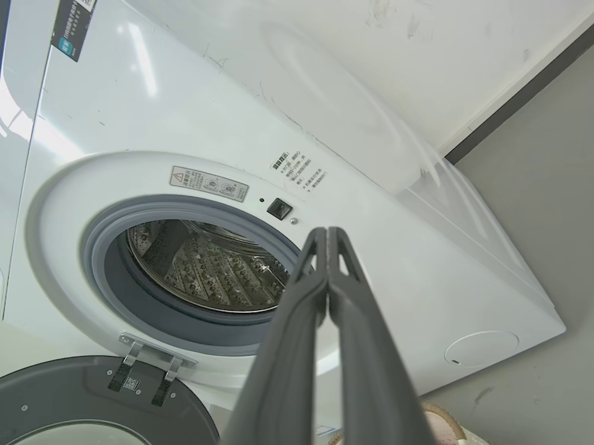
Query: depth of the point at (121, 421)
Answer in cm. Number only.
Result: 51
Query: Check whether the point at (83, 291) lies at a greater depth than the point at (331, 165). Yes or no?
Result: yes
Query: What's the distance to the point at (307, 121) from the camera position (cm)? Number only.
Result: 29
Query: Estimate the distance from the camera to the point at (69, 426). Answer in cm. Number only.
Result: 48
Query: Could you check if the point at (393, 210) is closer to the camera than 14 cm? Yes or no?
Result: no
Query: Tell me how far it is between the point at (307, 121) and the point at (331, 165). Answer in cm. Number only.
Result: 5
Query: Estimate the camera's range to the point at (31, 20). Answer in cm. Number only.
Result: 25
